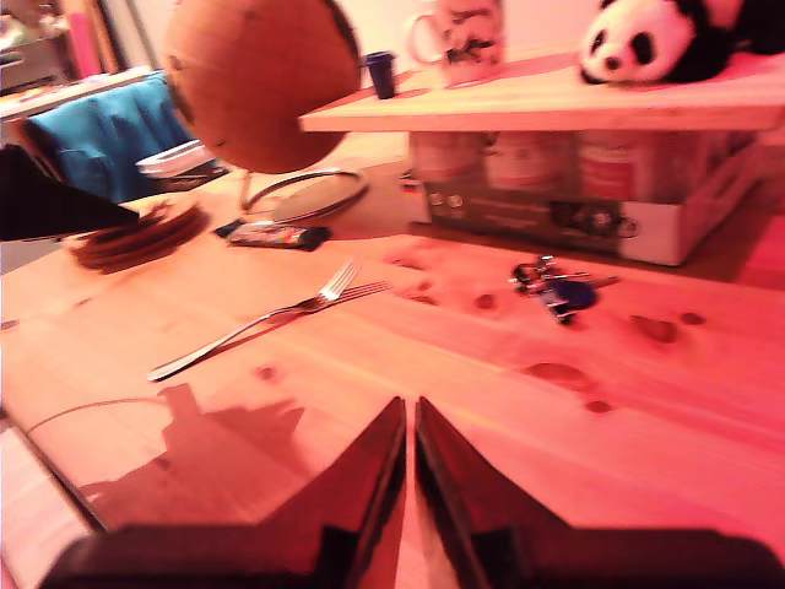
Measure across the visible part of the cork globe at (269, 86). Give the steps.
True span: about 23.7 cm
Edges: (169, 86), (358, 86)
Span in the image = 358 - 169 = 189 px
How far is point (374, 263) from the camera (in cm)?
59.4
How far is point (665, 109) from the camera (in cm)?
38.0
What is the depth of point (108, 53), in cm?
215.9
